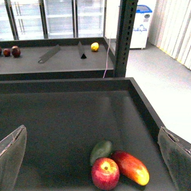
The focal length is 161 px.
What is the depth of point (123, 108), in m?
0.774
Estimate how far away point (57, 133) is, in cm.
64.3
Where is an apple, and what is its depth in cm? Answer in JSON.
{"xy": [105, 173], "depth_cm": 43.1}
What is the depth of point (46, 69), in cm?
115.7
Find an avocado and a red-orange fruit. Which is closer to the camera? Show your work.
Avocado: at (101, 151), depth ≈ 51.0 cm
Red-orange fruit: at (131, 167), depth ≈ 46.1 cm
Compare the depths: 46.1 < 51.0
Closer to the camera: red-orange fruit
